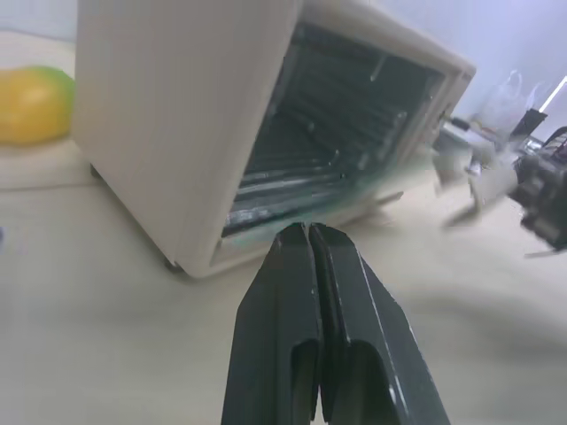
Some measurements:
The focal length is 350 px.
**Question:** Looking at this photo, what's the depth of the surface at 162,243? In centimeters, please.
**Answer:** About 20.5 centimeters from the camera.

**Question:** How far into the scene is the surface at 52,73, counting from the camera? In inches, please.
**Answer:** It's 11.9 inches away.

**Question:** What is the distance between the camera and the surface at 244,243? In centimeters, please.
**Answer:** The surface at 244,243 sits about 22.4 centimeters away.

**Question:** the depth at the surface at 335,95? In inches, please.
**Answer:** Somewhere near 15.8 inches.

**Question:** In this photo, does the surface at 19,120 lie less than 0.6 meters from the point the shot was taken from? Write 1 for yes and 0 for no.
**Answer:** 1

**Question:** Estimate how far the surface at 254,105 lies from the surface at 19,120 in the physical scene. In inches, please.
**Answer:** Close to 9.5 inches.

